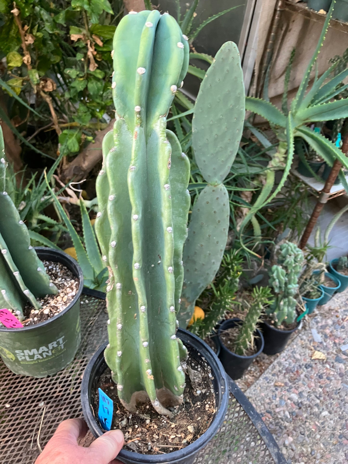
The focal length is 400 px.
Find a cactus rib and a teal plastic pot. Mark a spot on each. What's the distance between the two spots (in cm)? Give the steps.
Cactus rib: at (145, 213), depth ≈ 49.7 cm
Teal plastic pot: at (329, 289), depth ≈ 133.7 cm
Gap in the image plane ≈ 59.5 cm
Depth gap = 133.7 − 49.7 = 84.0 cm
Distance = √(gap in the image plane² + depth gap²) = √(59.5² + 84.0²) = 102.9 cm
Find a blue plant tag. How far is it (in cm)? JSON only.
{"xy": [105, 410], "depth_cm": 55.6}
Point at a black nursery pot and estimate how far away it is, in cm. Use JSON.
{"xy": [234, 359], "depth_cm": 105.7}
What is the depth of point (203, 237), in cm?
80.0
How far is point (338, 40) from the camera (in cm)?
107.8
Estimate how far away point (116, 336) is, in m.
0.53
